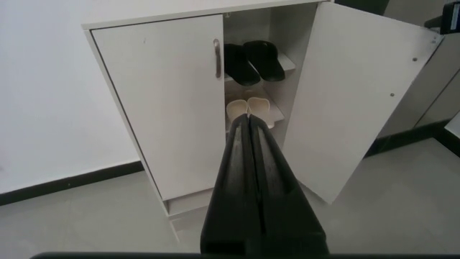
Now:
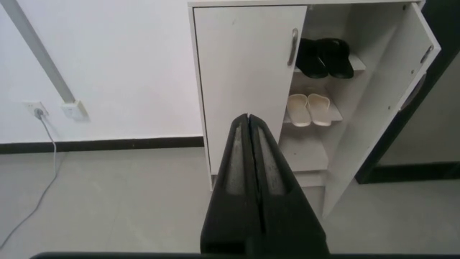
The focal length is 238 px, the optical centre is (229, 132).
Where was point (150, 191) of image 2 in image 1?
[97, 233]
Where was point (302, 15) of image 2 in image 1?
[220, 24]
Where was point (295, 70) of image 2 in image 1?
[226, 79]
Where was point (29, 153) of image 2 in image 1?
out of view
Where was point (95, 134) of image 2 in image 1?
[14, 183]
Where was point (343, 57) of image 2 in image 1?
[272, 59]
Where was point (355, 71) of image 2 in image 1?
[286, 71]
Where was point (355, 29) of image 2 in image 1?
[279, 28]
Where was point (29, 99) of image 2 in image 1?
out of view
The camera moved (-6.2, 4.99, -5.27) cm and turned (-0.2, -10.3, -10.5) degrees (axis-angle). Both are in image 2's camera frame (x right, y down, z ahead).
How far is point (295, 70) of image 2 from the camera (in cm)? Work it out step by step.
Match in image 1: (226, 79)
Lens distortion: small
Without the rotation = (226, 79) rotated by (0.2, 10.3, 10.5) degrees = (279, 81)
Disparity in x = 279 − 295 = -16 px
Pixels from centre = 279 − 229 = 50 px
Depth = (focal length × move right − pixels from centre × move ahead) / disparity = (238 × (-6.2) − 50 × (-5.27)) / (-16) = (-1475.6 − (-263.5)) / (-16) = -1212.1 / (-16) = 75.8 cm
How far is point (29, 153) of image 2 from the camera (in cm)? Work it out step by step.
Match in image 1: out of view, so can't triangulate
Estimated depth ≈ 131.5 cm
